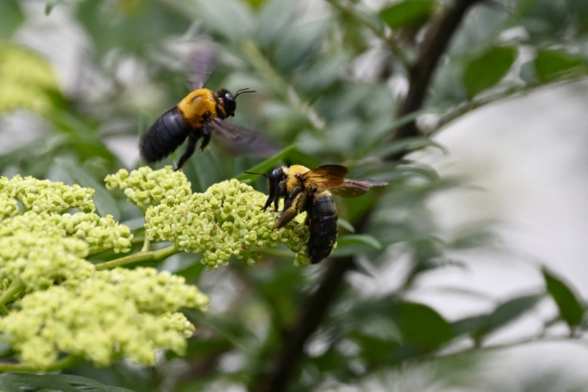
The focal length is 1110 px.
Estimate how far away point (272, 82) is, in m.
0.304
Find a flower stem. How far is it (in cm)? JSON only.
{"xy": [139, 258], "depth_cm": 21.4}
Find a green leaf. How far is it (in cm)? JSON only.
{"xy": [496, 317], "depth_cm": 28.9}
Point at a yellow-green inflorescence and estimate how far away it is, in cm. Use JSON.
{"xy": [208, 217], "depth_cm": 21.4}
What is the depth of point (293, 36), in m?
0.303
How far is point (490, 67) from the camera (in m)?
0.276
